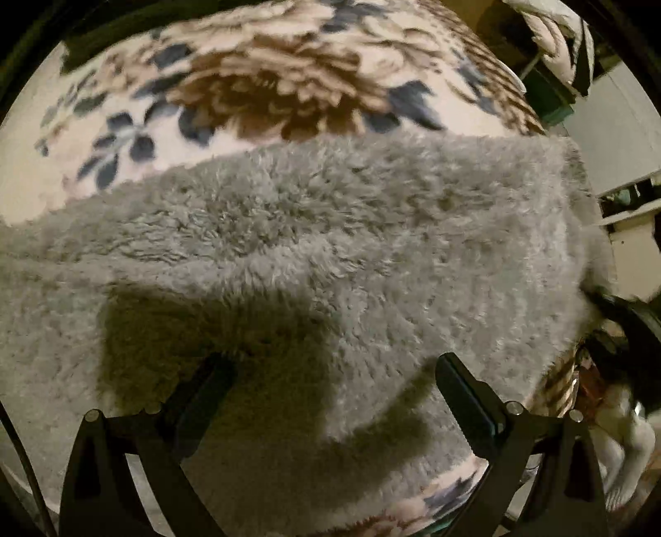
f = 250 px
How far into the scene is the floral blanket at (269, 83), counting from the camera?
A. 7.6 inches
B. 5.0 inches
B. 5.0 inches
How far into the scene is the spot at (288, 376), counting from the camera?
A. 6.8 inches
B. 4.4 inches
B. 4.4 inches
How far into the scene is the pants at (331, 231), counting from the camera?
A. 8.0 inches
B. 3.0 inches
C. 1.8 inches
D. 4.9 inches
D. 4.9 inches
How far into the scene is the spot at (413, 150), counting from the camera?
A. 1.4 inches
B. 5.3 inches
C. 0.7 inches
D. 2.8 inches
B. 5.3 inches
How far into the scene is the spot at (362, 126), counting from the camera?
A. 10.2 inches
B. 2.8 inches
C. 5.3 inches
C. 5.3 inches
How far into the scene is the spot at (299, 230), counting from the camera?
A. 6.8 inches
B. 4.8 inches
B. 4.8 inches
